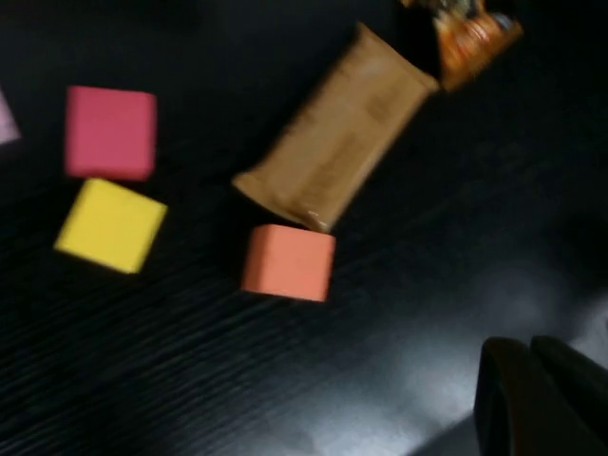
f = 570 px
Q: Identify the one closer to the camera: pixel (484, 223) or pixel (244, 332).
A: pixel (244, 332)
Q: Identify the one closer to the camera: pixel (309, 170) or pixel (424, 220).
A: pixel (309, 170)
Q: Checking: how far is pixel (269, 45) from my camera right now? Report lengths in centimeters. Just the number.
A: 35.4
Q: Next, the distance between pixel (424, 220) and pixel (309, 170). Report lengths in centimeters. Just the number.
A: 10.2
